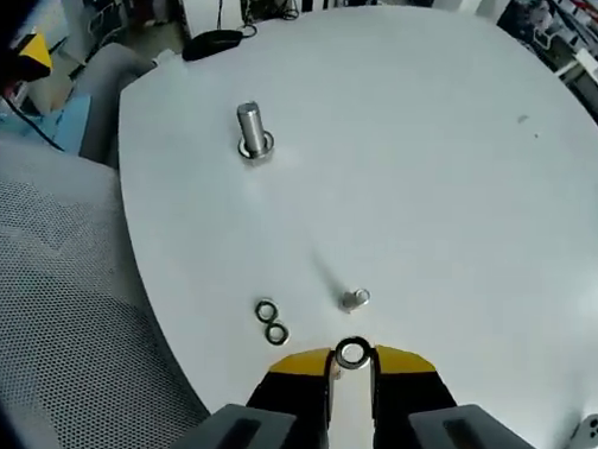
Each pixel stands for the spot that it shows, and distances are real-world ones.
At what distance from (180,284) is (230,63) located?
0.321 m

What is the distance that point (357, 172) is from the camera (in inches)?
9.28

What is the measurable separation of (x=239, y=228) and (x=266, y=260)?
39 millimetres

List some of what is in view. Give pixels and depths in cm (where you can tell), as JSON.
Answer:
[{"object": "steel washer", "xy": [351, 353]}, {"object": "white table", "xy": [452, 153], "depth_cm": 24.4}, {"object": "grey mesh chair", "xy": [49, 309]}, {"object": "threaded stud", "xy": [253, 131], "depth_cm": 20.7}]

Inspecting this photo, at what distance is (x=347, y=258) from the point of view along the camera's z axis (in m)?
0.205

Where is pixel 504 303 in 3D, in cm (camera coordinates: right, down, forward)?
(20.1, 7.8, 17.9)

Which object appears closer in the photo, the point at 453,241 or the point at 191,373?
the point at 191,373

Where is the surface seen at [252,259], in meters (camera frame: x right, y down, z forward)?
(-0.040, 0.029, 0.210)

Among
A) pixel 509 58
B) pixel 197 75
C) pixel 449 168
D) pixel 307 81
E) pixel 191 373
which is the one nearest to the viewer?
pixel 191 373

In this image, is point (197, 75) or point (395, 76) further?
point (197, 75)

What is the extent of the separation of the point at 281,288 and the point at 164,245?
12.5 centimetres

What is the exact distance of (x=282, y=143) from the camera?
0.828 feet

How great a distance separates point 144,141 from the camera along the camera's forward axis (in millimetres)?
275

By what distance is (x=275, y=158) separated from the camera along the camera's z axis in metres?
0.245

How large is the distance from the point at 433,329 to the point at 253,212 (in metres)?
0.190

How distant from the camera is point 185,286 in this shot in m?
0.205

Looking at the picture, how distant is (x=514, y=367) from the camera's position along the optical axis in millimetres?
152

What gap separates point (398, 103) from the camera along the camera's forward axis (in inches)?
10.77
